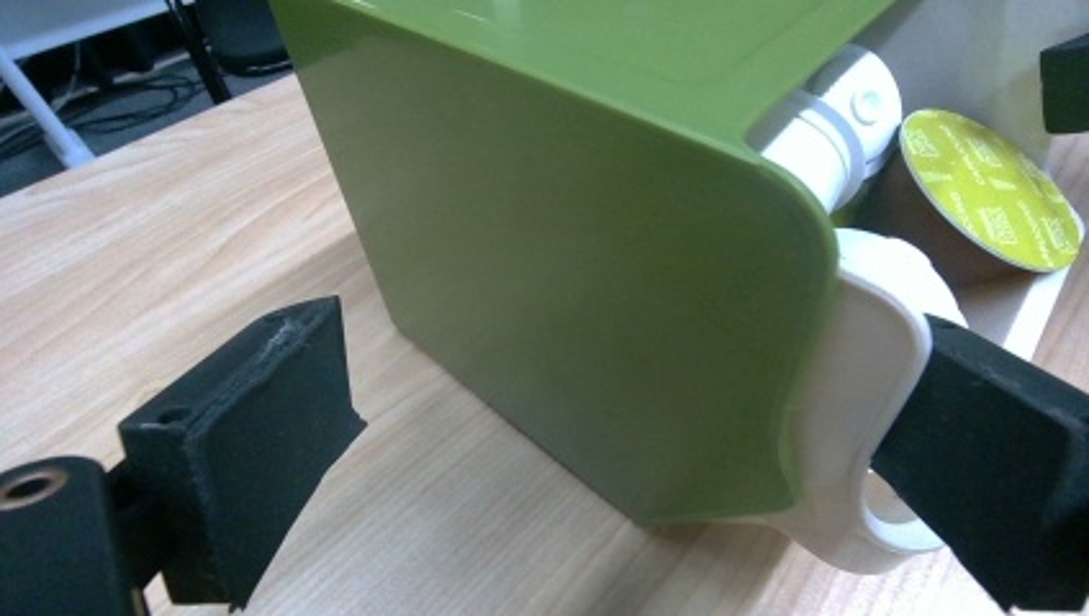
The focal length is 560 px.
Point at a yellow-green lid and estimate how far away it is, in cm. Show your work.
Position in the image: (987, 188)
Opposite edges: (913, 113), (1066, 266)
Size in pixels = √((1066 - 913)² + (266 - 113)²) = 216 px
Physical size ≈ 5.7 cm
Depth = focal length × physical size / size in pixels = 560 × 5.7 / 216 = 14.8 cm
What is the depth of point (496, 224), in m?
0.12
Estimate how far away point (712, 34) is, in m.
0.09
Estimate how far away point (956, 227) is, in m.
0.14
